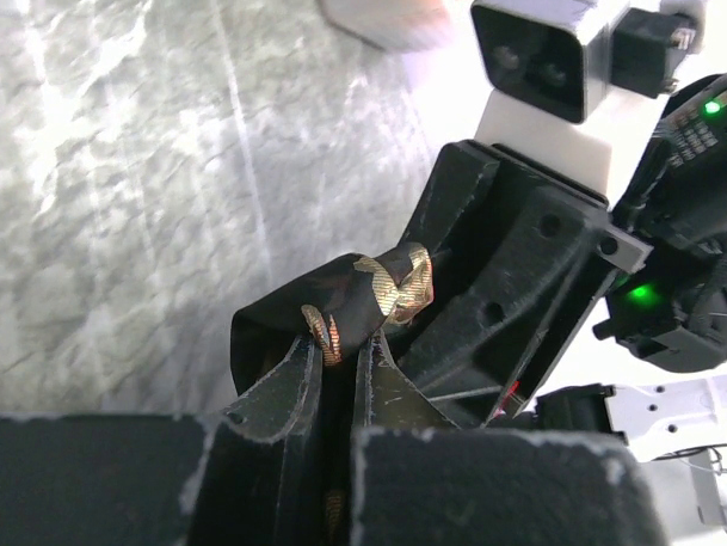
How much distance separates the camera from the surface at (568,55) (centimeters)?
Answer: 13.6 cm
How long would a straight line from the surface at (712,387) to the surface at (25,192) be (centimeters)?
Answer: 49.7 cm
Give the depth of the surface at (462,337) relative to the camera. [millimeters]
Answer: 154 mm
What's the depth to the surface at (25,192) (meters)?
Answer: 0.143 m
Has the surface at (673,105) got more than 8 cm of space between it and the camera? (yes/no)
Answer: Yes
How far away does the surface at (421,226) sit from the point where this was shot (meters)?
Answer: 0.173 m
